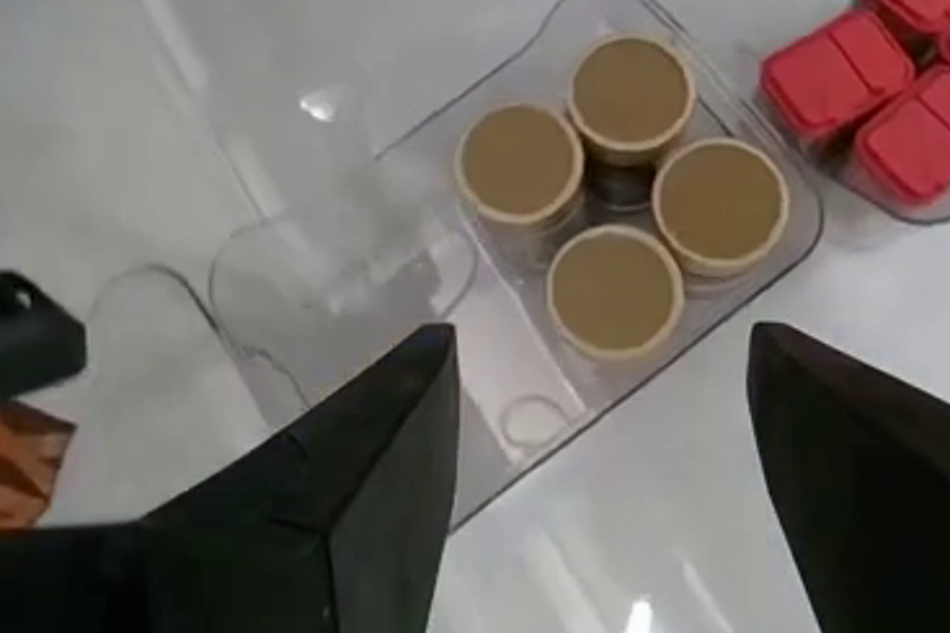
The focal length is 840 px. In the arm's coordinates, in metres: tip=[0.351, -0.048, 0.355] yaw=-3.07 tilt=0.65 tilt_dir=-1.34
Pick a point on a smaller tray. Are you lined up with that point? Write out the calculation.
Smaller tray: at (308, 326)
Where the gripper would land if lowered straight down: (629, 433)
Offset right in the image ≈ -0.183 m
Offset up in the image ≈ 0.059 m
Image right, in the arm's axes = (cos(yaw), sin(yaw)) = (cos(-3.07), sin(-3.07)) = (-0.997, -0.072)
Image up, in the arm's axes = (-sin(yaw), cos(yaw)) = (0.072, -0.997)
Move = offset right × image right + offset up × image up = -0.183 × (-0.997, -0.072) + 0.059 × (0.072, -0.997) = (0.187, -0.046) m
New position = tip + move = (0.351, -0.048) + (0.187, -0.046) = (0.538, -0.094) m
Length of the move = √(0.187² + (-0.046)²) = 0.193 m
Lined up (within 0.02 m)? 0.193 ≥ 0.02, so no
